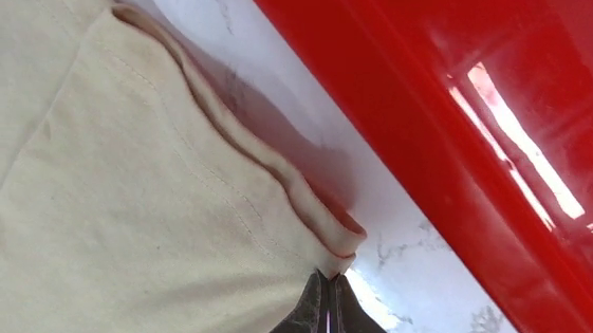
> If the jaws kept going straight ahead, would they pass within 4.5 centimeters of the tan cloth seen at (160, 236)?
Nope
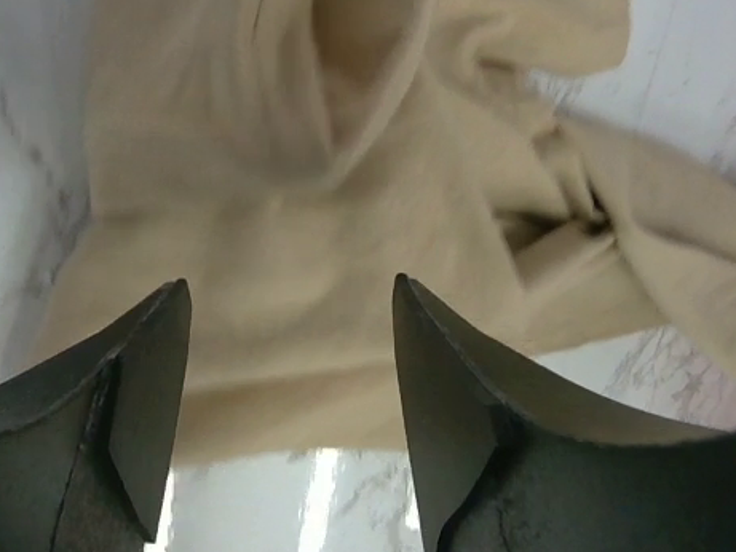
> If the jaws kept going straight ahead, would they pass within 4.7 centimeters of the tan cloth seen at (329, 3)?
Yep
